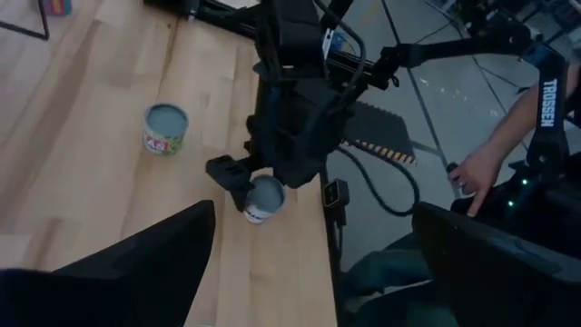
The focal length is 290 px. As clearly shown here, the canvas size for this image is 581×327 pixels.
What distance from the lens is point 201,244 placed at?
0.302 feet

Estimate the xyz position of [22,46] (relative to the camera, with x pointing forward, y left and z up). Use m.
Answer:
(0.467, 0.433, 0.192)

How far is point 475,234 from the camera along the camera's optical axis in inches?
3.06

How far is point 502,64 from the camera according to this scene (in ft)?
14.063

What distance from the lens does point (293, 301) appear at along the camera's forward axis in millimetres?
464

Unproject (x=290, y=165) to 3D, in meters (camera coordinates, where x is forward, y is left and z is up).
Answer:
(0.389, 0.002, 0.001)

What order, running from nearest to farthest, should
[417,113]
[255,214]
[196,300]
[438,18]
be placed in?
[196,300], [255,214], [417,113], [438,18]

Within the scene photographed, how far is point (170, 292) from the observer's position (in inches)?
2.91

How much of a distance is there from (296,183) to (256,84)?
35.3cm

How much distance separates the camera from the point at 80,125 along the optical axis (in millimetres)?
446

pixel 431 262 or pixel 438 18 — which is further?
pixel 438 18

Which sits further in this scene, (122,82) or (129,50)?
(129,50)

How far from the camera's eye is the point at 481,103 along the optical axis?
365.1cm

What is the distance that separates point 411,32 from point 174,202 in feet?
12.519

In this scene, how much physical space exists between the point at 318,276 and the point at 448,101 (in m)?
3.368

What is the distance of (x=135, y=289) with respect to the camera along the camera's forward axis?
6.0 cm

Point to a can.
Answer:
[264,197]

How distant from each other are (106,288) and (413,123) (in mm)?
2897
